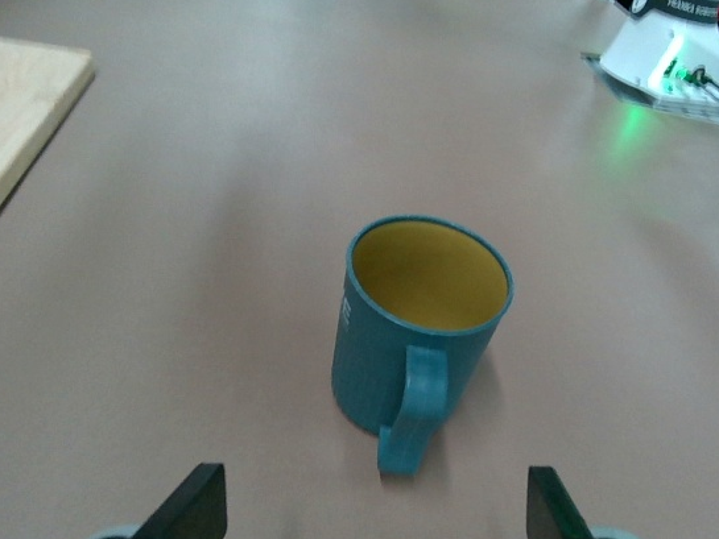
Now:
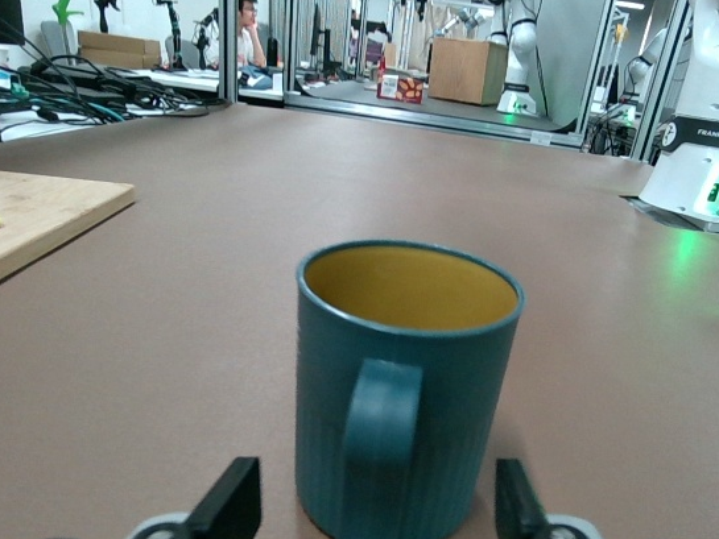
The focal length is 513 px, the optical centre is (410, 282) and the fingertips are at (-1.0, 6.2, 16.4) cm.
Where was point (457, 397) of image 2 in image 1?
[466, 361]
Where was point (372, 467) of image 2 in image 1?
[418, 421]
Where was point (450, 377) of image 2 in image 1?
[462, 349]
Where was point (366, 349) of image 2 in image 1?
[409, 339]
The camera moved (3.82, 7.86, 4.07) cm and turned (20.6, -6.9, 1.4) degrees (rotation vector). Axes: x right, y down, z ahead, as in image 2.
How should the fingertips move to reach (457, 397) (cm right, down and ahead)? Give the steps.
In image 1: (466, 361)
Lens distortion: small
Without the rotation = (466, 361) rotated by (-20.6, 6.9, -1.4) degrees = (547, 573)
Shift in y = 573 - 397 = 176 px
Pixels from centre = 573 - 282 = 291 px
Depth = (focal length * move down - pixels from centre * move ahead) / shift = (513 * 7.86 - 291 * 4.07) / 176 = (4032.18 - 1184.37) / 176 = 2847.81 / 176 = 16.2 cm
Right of the camera = (x - centre x) * depth / focal length = (457 - 410) * 16.2 / 513 = 1.5 cm
Down from the camera = (y - centre y) * depth / focal length = (397 - 282) * 16.2 / 513 = 3.6 cm
From the fingertips = (right, down, depth) - fingertips = (1.5, 3.6, 16.2) - (-1.0, 6.2, 16.4) = (2.5, -2.6, -0.2) cm
Is that point where the fingertips would close? no
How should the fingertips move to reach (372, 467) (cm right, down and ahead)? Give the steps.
In image 1: (418, 421)
Lens distortion: small
Without the rotation = (418, 421) rotated by (-20.6, 6.9, -1.4) degrees = (495, 654)
Shift in y = 654 - 467 = 187 px
Pixels from centre = 654 - 282 = 372 px
Depth = (focal length * move down - pixels from centre * move ahead) / shift = (513 * 7.86 - 372 * 4.07) / 187 = (4032.18 - 1514.04) / 187 = 2518.14 / 187 = 13.5 cm
Right of the camera = (x - centre x) * depth / focal length = (372 - 410) * 13.5 / 513 = -1.0 cm
Down from the camera = (y - centre y) * depth / focal length = (467 - 282) * 13.5 / 513 = 4.9 cm
From the fingertips = (right, down, depth) - fingertips = (-1.0, 4.9, 13.5) - (-1.0, 6.2, 16.4) = (0.0, -1.3, -2.9) cm
Is that point where the fingertips would close? maybe
